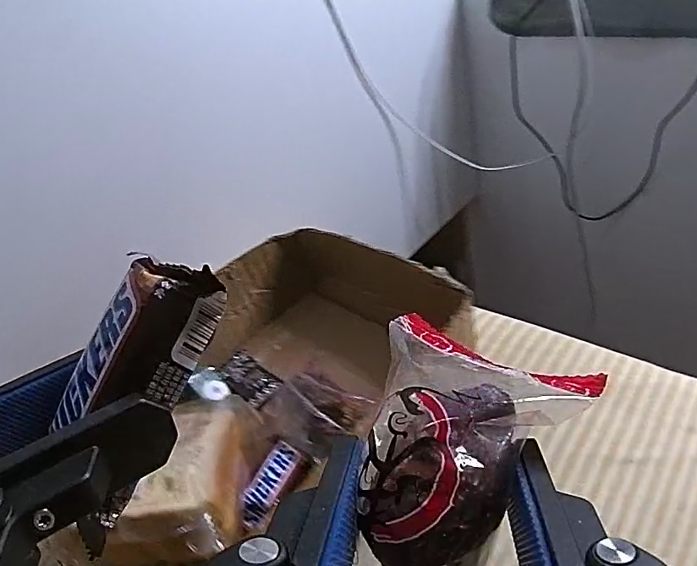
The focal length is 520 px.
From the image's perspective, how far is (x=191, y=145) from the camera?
0.39 m

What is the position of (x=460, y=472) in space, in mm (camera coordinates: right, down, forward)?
(21, 36, 93)

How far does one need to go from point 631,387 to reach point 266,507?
0.727ft

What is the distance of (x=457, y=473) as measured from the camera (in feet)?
0.31

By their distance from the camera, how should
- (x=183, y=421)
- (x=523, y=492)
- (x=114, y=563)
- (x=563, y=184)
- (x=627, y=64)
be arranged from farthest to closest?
(x=563, y=184)
(x=627, y=64)
(x=183, y=421)
(x=114, y=563)
(x=523, y=492)

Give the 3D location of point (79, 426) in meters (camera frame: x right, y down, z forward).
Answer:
(-0.059, 0.029, 0.098)

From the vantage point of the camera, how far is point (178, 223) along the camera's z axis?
406 millimetres

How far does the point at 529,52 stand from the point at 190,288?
564mm

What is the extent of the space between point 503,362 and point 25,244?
0.33m

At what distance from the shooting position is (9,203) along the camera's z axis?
293 mm

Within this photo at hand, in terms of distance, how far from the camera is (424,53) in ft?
1.85

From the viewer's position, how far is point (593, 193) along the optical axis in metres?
0.59

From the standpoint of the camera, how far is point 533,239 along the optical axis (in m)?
0.70

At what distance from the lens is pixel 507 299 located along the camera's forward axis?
2.628 feet

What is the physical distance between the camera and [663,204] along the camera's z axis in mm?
533

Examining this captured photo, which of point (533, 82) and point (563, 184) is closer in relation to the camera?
point (533, 82)

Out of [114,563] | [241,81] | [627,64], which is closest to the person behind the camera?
[114,563]

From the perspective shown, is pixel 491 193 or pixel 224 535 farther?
pixel 491 193

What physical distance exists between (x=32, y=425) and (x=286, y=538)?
0.276ft

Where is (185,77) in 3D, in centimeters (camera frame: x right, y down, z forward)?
(-12.9, -15.8, 36.8)

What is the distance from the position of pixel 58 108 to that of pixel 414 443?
12.98 inches

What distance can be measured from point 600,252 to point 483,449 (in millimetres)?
622

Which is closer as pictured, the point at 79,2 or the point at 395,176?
the point at 79,2
